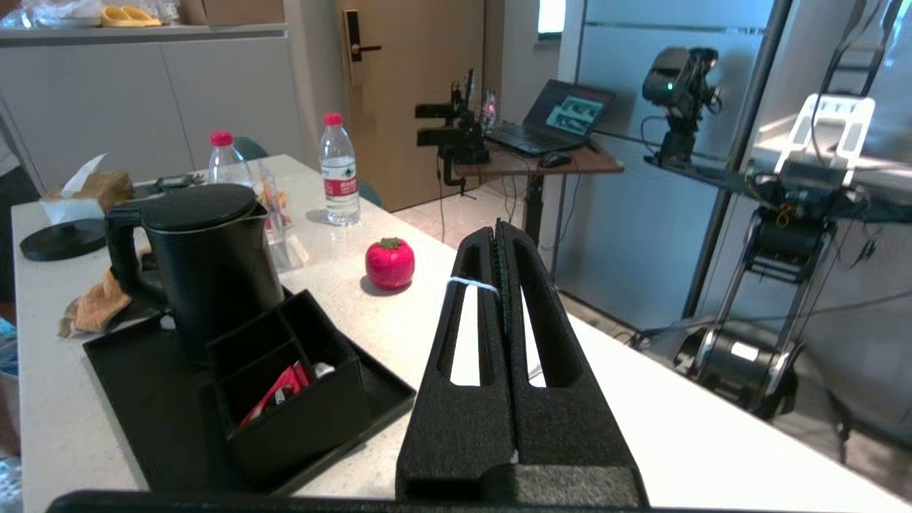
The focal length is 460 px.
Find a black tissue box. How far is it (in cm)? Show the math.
Position in the image: (321, 417)
Edges: (221, 423), (352, 350)
Apparent span = √((352 - 221)² + (423 - 350)²) = 150 px
True span ≈ 12.6 cm
Depth = focal length × true span / apparent span = 460 × 12.6 / 150 = 38.6 cm
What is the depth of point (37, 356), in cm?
57.1
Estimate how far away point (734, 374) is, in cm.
109.0
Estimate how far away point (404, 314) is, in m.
0.653
